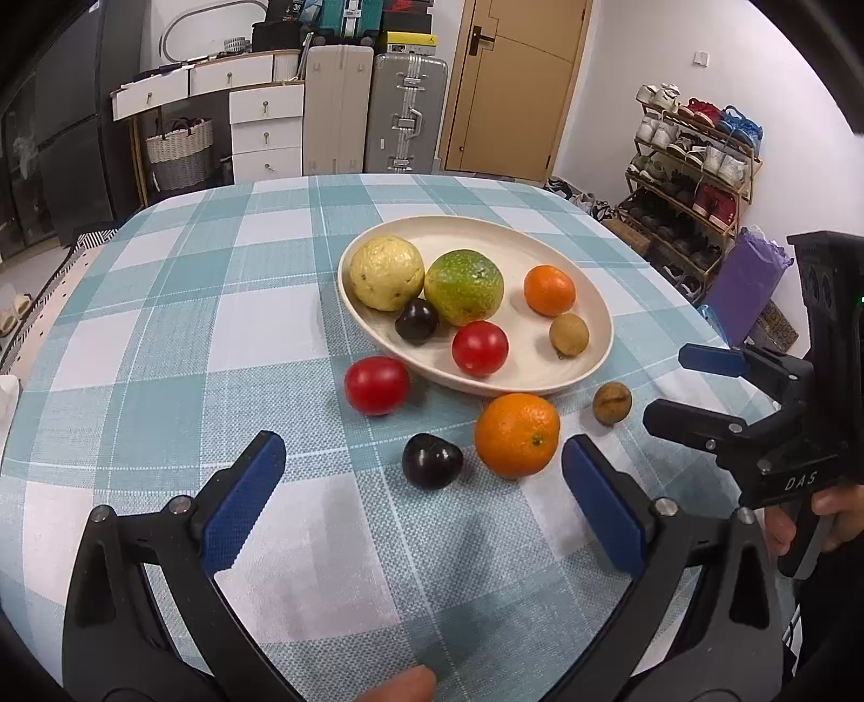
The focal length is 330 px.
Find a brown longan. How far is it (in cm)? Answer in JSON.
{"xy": [612, 403], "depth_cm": 16.5}
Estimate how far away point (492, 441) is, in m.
0.135
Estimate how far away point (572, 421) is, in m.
0.179
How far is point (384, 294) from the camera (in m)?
0.189
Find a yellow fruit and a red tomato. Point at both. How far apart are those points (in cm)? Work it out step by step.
Yellow fruit: pixel (386, 273), depth ≈ 18.5 cm
Red tomato: pixel (479, 349), depth ≈ 17.2 cm
Difference across the image ≈ 6.5 cm
Depth difference = 18.5 − 17.2 = 1.3 cm
Straight-line distance = √(difference across the image² + depth difference²) = √(6.5² + 1.3²) = 6.6 cm
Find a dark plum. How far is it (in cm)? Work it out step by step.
Pixel: (416, 322)
Edges: (405, 340), (431, 304)
Apparent size = √((431 − 405)² + (340 − 304)²) = 44 px
Real size ≈ 2.6 cm
Depth = focal length × real size / apparent size = 330 × 2.6 / 44 = 19.5 cm
